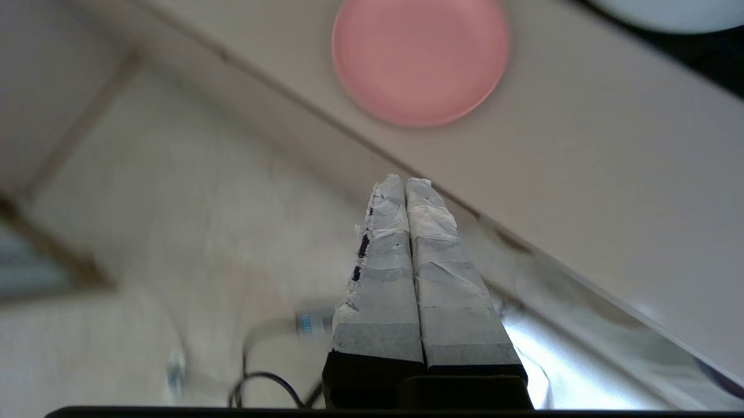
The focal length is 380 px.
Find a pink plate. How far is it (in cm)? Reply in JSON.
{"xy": [419, 48], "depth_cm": 45.8}
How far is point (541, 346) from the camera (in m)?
1.258
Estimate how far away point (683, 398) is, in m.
0.838
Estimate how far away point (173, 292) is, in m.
1.339
